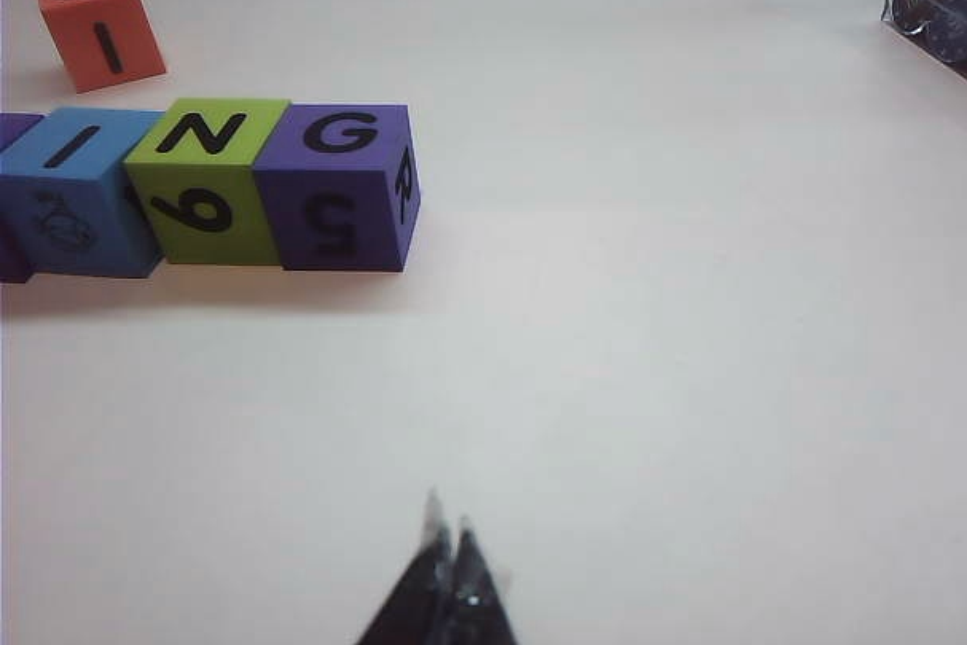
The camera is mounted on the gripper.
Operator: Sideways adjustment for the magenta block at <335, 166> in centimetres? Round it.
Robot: left by 6
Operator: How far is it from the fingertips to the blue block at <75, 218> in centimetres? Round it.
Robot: 25
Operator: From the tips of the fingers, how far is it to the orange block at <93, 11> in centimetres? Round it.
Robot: 43
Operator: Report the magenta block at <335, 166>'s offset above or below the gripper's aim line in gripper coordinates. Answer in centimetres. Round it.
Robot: down by 3
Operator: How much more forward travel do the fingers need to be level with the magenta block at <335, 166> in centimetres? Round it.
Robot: 18
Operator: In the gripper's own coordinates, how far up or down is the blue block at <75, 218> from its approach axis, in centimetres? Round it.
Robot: down by 5
